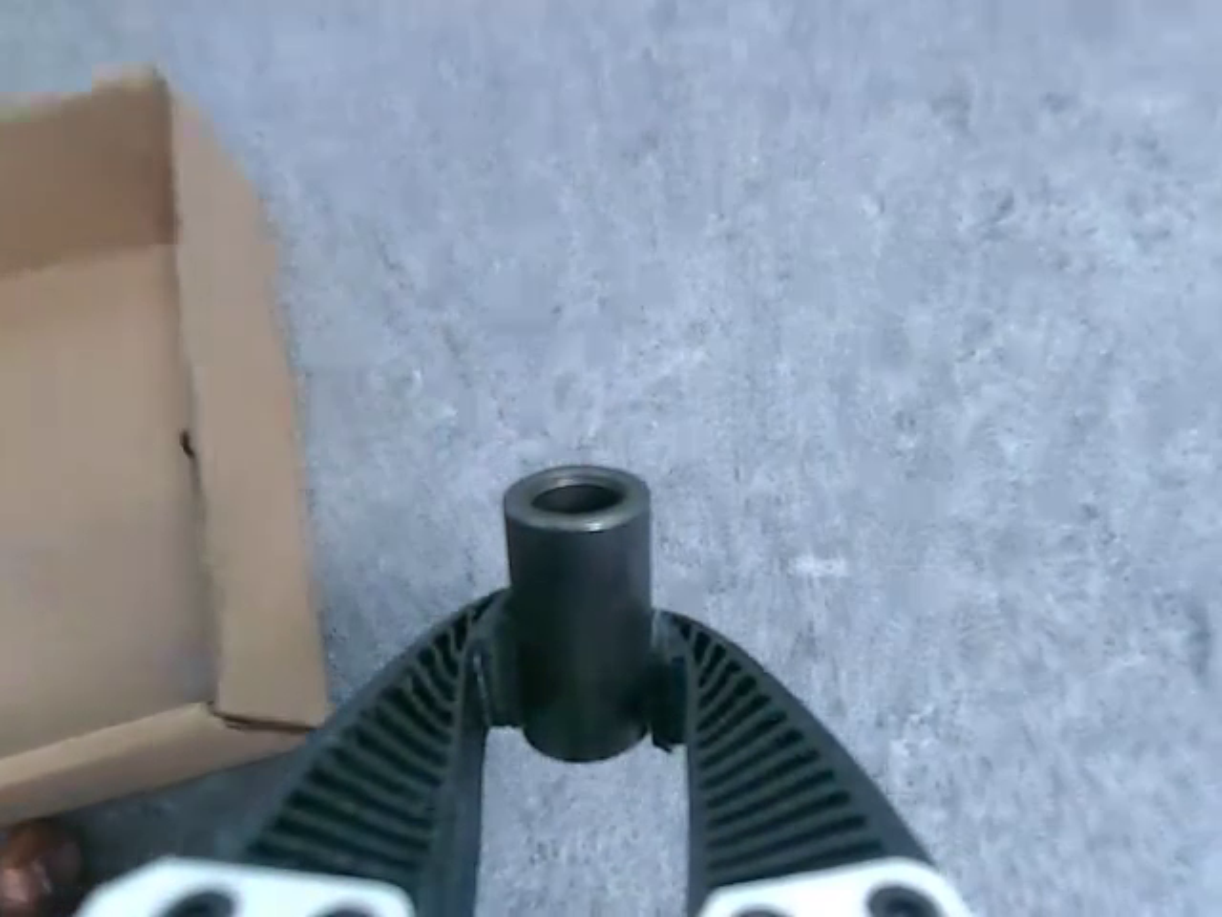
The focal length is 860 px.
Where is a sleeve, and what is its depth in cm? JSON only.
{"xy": [575, 562], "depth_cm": 10.8}
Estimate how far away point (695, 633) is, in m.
0.119
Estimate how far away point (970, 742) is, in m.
0.185
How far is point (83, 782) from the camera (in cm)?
16.8
